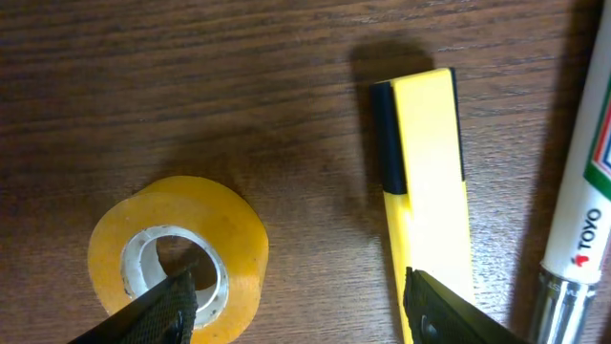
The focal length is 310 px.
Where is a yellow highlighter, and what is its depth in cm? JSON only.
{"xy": [414, 98], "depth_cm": 8.3}
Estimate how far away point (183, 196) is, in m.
0.091
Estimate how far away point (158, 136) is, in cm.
10.3
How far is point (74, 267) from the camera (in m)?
0.115
